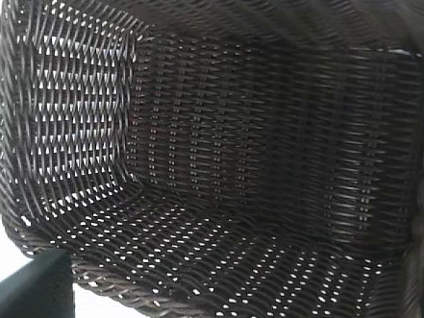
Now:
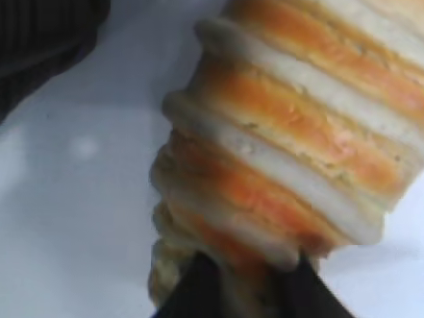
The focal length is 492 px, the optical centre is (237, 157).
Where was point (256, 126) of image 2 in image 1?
out of view
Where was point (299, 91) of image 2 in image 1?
out of view
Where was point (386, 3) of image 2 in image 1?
out of view
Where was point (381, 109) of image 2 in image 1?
out of view
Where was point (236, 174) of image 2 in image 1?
out of view
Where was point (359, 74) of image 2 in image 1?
out of view
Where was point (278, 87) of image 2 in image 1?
out of view
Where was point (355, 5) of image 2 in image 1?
out of view
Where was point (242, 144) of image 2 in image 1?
out of view
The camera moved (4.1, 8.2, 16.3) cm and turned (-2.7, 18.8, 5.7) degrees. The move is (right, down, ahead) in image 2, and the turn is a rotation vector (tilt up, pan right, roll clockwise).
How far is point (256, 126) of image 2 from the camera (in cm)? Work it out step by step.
Same point in image 1: out of view, so can't triangulate
Estimated depth ≈ 9.6 cm
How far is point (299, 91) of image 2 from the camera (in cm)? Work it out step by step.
Same point in image 1: out of view, so can't triangulate
Estimated depth ≈ 9.4 cm
